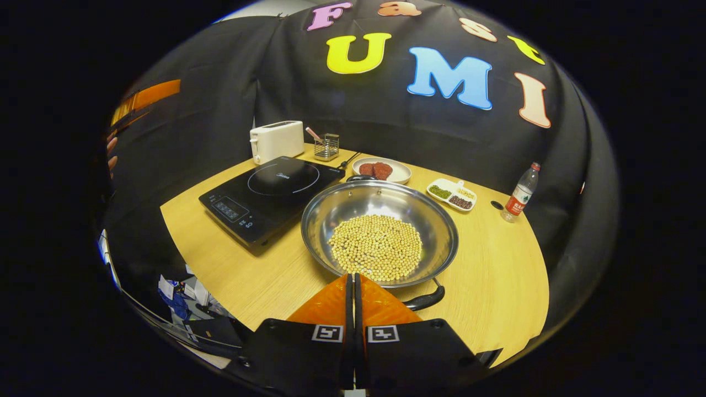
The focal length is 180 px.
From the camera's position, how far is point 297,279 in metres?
0.249

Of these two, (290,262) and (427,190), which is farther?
(427,190)

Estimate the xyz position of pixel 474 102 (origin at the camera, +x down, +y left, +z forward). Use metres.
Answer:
(-0.459, -0.485, 0.486)

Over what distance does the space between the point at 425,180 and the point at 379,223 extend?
37.5cm

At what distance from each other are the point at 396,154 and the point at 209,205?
0.754m

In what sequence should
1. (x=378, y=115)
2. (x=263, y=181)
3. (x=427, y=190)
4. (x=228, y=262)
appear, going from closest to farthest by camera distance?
1. (x=228, y=262)
2. (x=263, y=181)
3. (x=427, y=190)
4. (x=378, y=115)

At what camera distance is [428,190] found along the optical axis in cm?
54.3

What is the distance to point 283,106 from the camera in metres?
0.787

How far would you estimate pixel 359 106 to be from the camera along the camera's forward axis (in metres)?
0.719

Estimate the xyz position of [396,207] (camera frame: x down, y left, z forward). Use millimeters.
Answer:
(12, -92, 386)

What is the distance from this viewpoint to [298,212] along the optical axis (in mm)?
334

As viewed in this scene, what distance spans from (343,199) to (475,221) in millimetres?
385

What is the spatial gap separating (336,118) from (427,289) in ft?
2.862

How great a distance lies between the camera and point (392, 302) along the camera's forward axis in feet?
0.322

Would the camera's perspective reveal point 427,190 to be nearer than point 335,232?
No

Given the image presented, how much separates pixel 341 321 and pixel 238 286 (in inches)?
9.35

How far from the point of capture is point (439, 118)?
607mm

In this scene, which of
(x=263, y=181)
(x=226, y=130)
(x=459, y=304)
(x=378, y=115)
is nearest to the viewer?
(x=459, y=304)

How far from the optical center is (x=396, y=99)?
0.636 m

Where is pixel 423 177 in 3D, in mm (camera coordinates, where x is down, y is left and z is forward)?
(-114, -271, 659)

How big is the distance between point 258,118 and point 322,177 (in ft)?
2.537

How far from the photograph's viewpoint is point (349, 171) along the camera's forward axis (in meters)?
0.636

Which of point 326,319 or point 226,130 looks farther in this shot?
point 226,130
